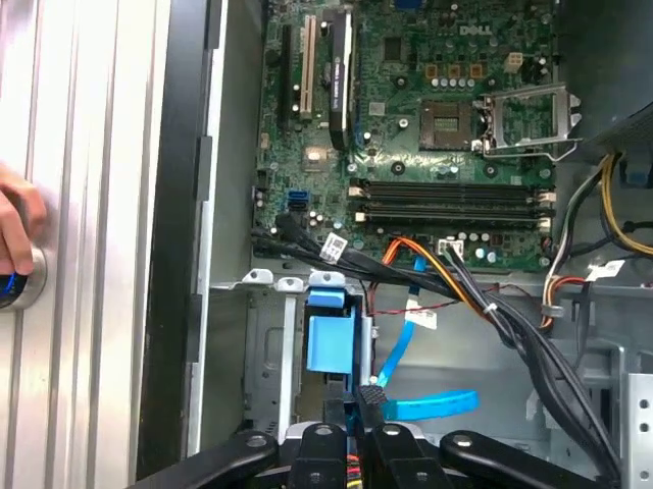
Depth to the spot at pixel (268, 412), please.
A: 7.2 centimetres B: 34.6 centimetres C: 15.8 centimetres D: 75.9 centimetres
B
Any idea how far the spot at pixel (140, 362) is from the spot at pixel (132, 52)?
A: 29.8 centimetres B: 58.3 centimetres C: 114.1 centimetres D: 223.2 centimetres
A
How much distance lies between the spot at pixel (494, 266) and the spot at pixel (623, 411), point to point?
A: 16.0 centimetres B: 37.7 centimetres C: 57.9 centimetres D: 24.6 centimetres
A
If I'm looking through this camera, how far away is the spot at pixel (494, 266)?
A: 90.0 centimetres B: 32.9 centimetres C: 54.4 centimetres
B
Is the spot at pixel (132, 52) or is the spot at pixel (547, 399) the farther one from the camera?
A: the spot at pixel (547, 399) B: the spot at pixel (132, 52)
B
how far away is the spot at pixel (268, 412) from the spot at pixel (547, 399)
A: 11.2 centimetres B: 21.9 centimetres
B
